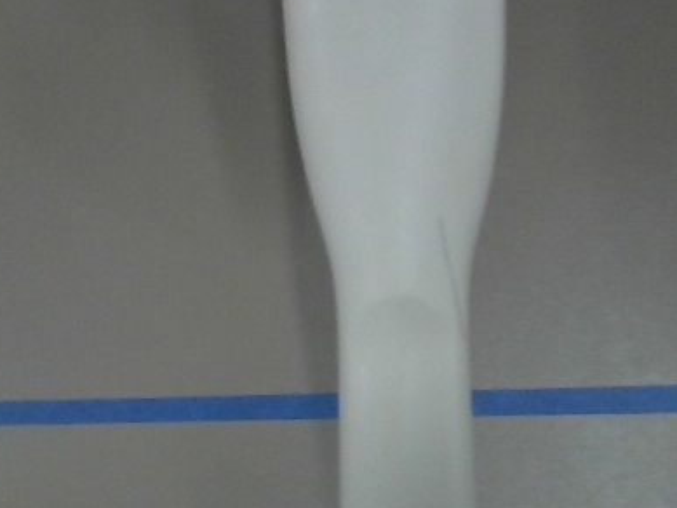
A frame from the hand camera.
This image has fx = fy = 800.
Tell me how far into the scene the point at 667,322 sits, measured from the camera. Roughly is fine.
26 cm
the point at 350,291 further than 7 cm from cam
yes
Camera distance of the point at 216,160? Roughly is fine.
26 cm
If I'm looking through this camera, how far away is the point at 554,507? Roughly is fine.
28 cm
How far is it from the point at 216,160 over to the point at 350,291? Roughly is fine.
12 cm
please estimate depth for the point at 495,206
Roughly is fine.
25 cm
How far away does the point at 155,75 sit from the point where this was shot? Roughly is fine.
25 cm
